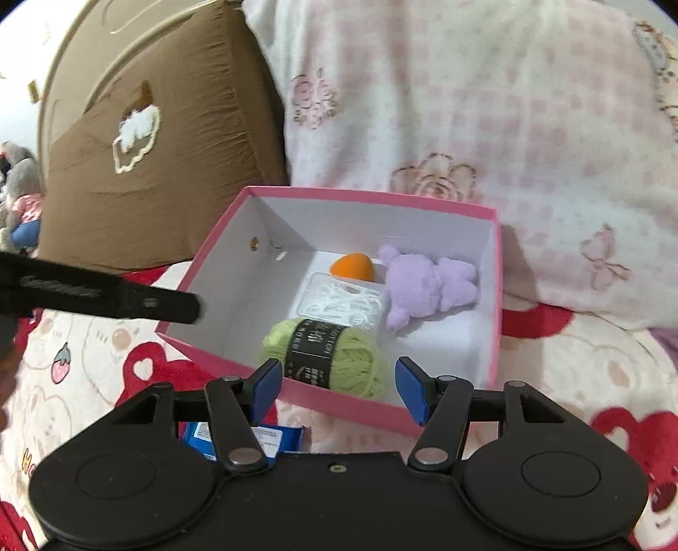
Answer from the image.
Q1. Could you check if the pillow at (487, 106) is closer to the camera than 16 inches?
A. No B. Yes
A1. B. Yes

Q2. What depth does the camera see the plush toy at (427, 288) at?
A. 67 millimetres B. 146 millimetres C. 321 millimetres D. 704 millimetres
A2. C. 321 millimetres

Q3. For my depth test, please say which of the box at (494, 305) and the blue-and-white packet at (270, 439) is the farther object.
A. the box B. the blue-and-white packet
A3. B. the blue-and-white packet

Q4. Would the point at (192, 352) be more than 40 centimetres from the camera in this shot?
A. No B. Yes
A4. A. No

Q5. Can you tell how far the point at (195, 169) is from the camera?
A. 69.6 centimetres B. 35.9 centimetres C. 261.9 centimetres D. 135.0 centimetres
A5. B. 35.9 centimetres

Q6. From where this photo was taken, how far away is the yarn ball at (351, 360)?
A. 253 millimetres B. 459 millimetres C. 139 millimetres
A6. A. 253 millimetres

